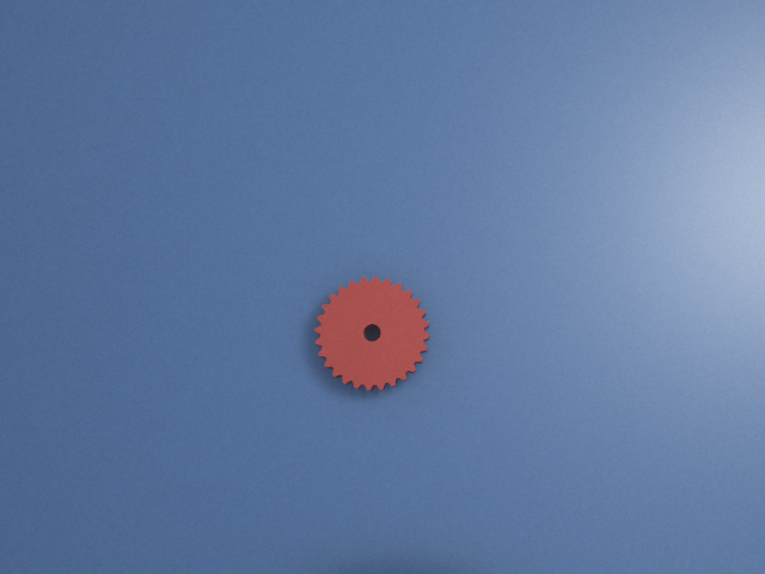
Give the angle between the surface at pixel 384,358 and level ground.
~0 deg
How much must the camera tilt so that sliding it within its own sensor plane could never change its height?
~10 deg
